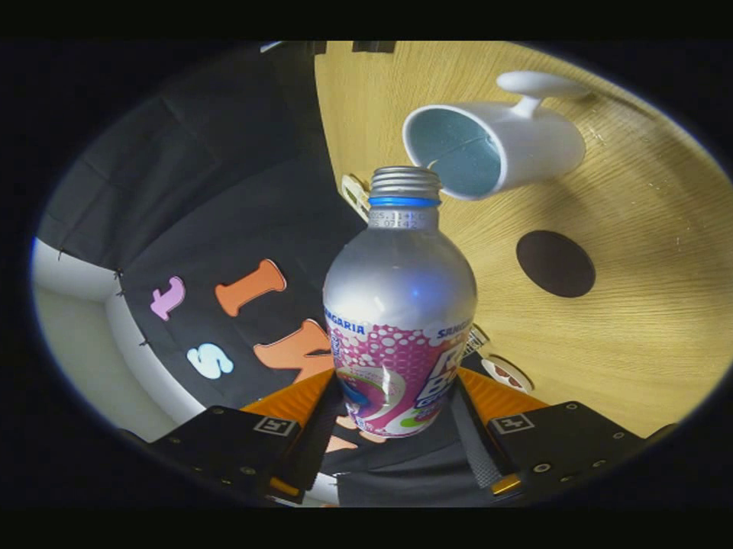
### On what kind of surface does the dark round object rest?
A light wooden surface.

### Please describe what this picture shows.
A gripper holds an open metallic container with a colourful label near a tilted white cup, with a table and a dark backdrop bearing cut-out letters in view.

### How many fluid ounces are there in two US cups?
Two US cups contain 16 US fluid ounces.

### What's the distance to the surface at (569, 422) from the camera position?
1.9 inches.

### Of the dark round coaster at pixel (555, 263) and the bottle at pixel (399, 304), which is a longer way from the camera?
The dark round coaster.

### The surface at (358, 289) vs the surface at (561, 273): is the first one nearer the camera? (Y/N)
Y.

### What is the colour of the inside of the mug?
Blue-green.

